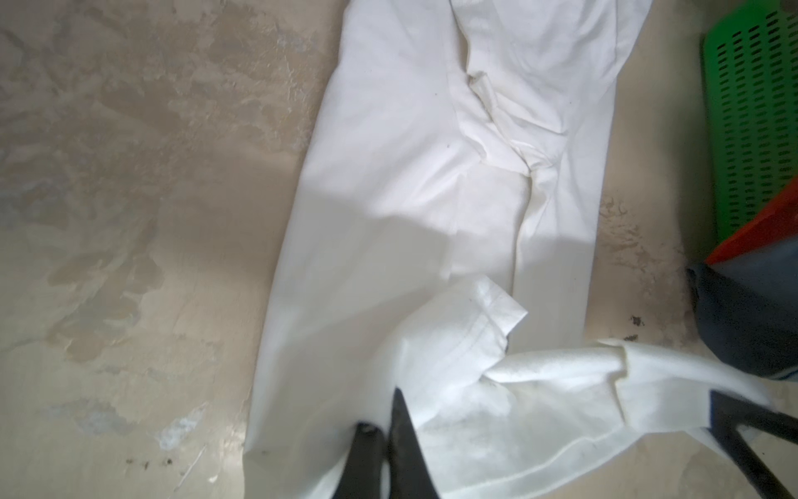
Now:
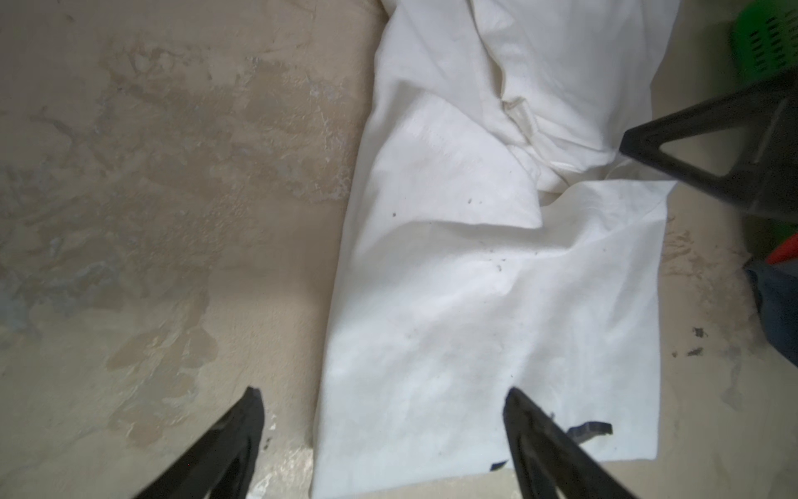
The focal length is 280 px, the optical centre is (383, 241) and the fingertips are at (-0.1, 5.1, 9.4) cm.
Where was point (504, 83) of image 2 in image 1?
[469, 56]
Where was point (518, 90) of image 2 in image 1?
[481, 64]
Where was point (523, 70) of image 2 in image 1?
[488, 44]
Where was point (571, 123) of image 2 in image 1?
[531, 104]
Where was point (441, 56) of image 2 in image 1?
[412, 22]
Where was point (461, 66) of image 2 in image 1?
[431, 35]
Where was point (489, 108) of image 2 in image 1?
[454, 81]
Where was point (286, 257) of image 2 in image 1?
[240, 199]
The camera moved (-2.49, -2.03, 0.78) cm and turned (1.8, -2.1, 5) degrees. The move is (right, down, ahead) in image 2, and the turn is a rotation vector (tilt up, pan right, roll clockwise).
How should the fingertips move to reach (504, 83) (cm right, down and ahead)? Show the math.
Match in image 1: (469, 56)
Lens distortion: small
Without the rotation = (469, 56) rotated by (-1.8, 2.1, -5) degrees = (462, 59)
Parallax in x = 462 - 504 = -42 px
Pixels from centre = 462 - 383 = 79 px
Depth = (focal length × move right - pixels from centre × move ahead) / parallax = (280 × (-2.49) - 79 × 0.78) / (-42) = (-697.2 - 61.62) / (-42) = -758.82 / (-42) = 18.1 cm
Right of the camera ≈ 7.9 cm
Down from the camera ≈ -9.6 cm
Offset = (right, down, depth) - fingertips = (7.9, -9.6, 18.1) - (-0.1, 5.1, 9.4) = (8.0, -14.7, 8.7) cm
Between the fingers? no
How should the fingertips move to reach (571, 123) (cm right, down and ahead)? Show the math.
Match in image 1: (531, 104)
Lens distortion: small
Without the rotation = (531, 104) rotated by (-1.8, 2.1, -5) degrees = (530, 99)
Parallax in x = 530 - 571 = -41 px
Pixels from centre = 530 - 383 = 147 px
Depth = (focal length × move right - pixels from centre × move ahead) / parallax = (280 × (-2.49) - 147 × 0.78) / (-41) = (-697.2 - 114.66) / (-41) = -811.86 / (-41) = 19.8 cm
Right of the camera ≈ 13.4 cm
Down from the camera ≈ -7.8 cm
Offset = (right, down, depth) - fingertips = (13.4, -7.8, 19.8) - (-0.1, 5.1, 9.4) = (13.5, -12.9, 10.4) cm
Between the fingers? no
